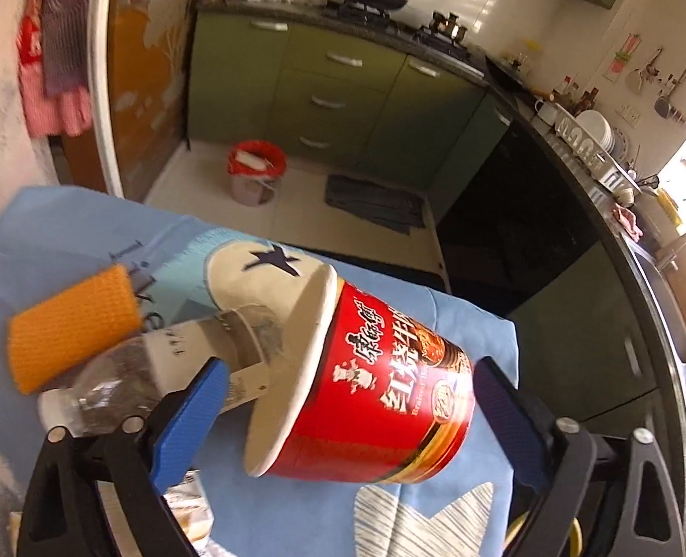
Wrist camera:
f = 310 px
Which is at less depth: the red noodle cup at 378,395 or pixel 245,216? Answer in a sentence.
Comparing the red noodle cup at 378,395 with pixel 245,216, the nearer to the camera is the red noodle cup at 378,395.
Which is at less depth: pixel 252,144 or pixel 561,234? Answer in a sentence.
Comparing pixel 252,144 with pixel 561,234, the nearer to the camera is pixel 561,234.
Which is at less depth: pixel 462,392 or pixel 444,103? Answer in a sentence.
Comparing pixel 462,392 with pixel 444,103, the nearer to the camera is pixel 462,392.
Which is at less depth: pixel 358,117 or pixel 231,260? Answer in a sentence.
Comparing pixel 358,117 with pixel 231,260, the nearer to the camera is pixel 231,260.
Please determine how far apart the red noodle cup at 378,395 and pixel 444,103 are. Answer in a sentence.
Measured in 3D, the distance from the red noodle cup at 378,395 to pixel 444,103 is 138.9 centimetres.
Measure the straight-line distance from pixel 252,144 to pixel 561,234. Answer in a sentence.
A string stretched from pixel 252,144 to pixel 561,234 would measure 123.3 centimetres.
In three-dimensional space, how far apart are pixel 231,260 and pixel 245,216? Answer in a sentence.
Measured point to point, pixel 231,260 and pixel 245,216 are 106.9 centimetres apart.
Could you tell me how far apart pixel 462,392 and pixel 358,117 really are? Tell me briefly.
The 3D distance between pixel 462,392 and pixel 358,117 comes to 134.4 centimetres.
